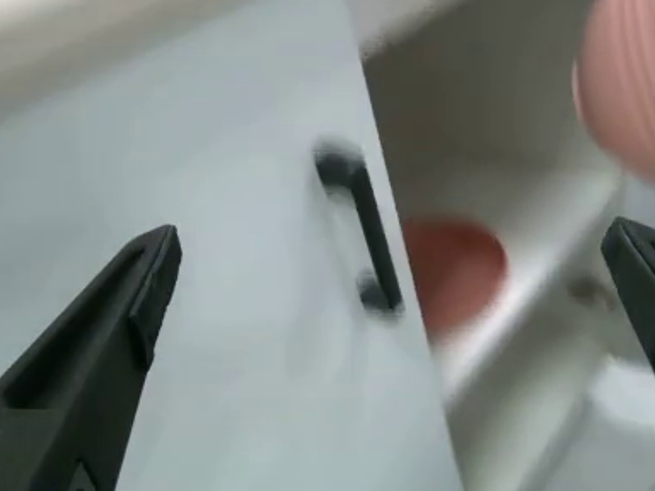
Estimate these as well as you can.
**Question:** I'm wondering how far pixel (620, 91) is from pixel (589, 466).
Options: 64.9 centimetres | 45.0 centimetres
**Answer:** 64.9 centimetres

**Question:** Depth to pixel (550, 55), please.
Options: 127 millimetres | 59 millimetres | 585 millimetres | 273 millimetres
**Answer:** 585 millimetres

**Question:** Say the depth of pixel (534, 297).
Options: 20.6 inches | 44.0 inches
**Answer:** 20.6 inches

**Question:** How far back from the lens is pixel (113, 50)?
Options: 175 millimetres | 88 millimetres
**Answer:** 175 millimetres

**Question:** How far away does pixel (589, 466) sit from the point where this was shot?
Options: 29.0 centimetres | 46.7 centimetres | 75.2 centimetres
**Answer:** 75.2 centimetres

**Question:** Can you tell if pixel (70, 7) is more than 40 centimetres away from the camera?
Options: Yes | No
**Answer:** No

